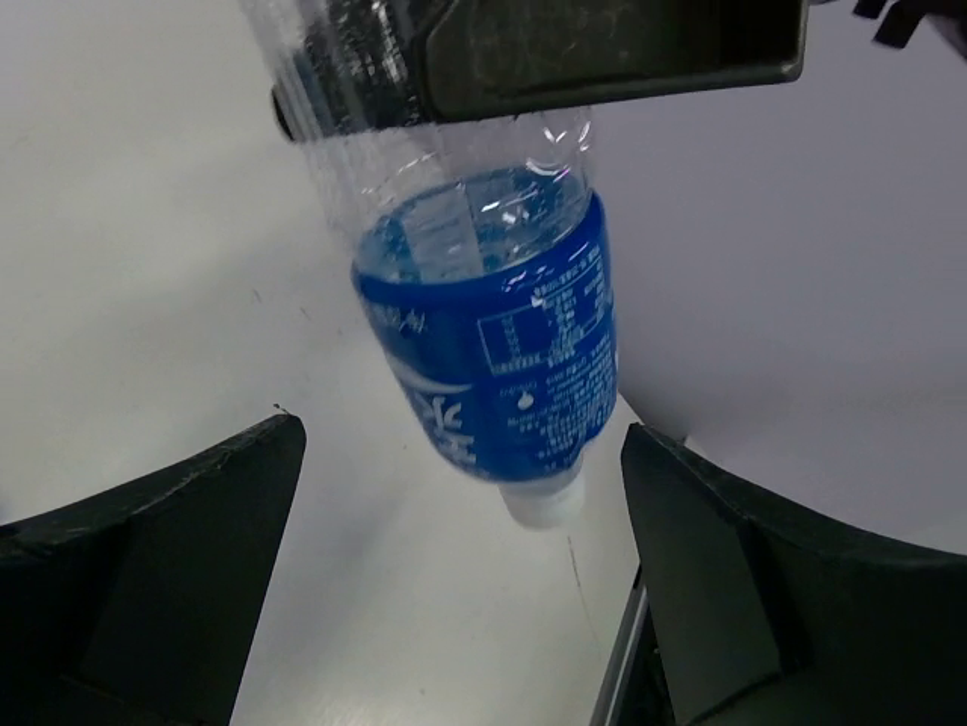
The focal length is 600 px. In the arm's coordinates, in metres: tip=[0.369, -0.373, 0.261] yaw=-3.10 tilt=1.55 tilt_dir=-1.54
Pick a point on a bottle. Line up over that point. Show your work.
Bottle: pixel (472, 223)
Going straight down, the gripper lands at: (171, 623)
Offset right in the picture ≈ -0.024 m, ignoring height (the point only appears right of the landing spot because of the viewpoint)
Offset up in the picture ≈ 0.031 m
Picture right, in the arm's axes = (cos(yaw), sin(yaw)) = (cos(-3.10), sin(-3.10)) = (-0.999, -0.042)
Picture up, in the arm's axes = (-sin(yaw), cos(yaw)) = (0.042, -0.999)
Move = offset right × picture right + offset up × picture up = -0.024 × (-0.999, -0.042) + 0.031 × (0.042, -0.999) = (0.025, -0.030) m
New position = tip + move = (0.369, -0.373) + (0.025, -0.030) = (0.394, -0.403) m
Length of the move = √(0.025² + (-0.030)²) = 0.039 m
Already lined up (within 0.02 m)? 0.039 ≥ 0.02, so no
